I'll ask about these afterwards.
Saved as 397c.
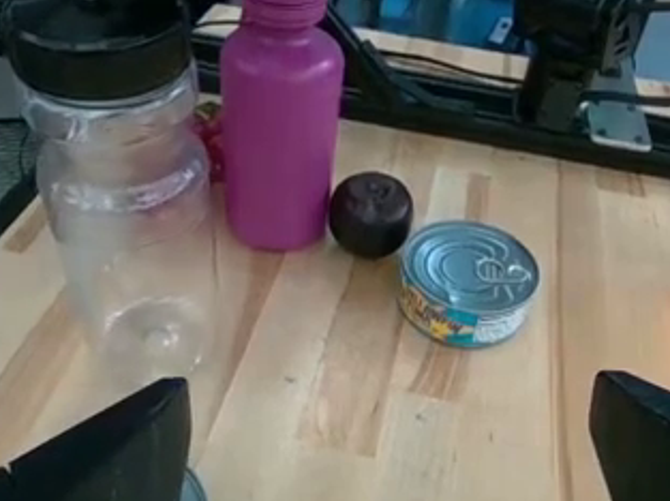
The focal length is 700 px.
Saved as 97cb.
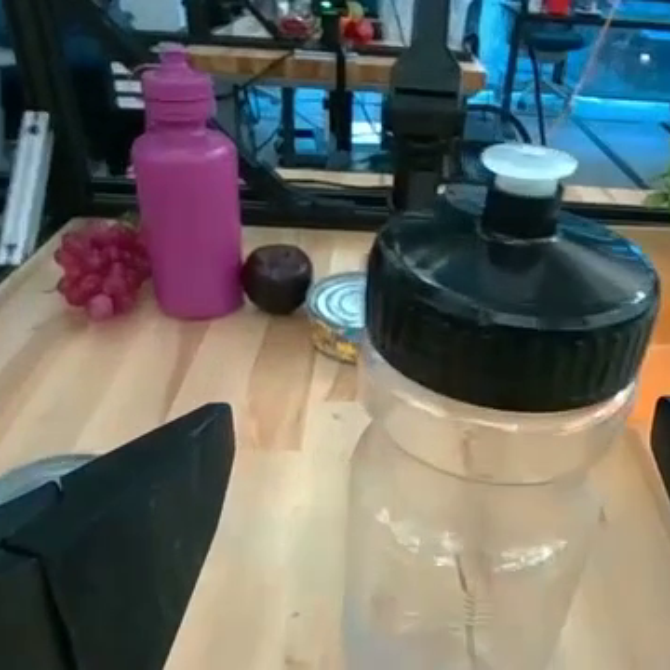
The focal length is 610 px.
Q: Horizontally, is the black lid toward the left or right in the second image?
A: Right.
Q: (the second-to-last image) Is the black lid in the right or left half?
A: Left.
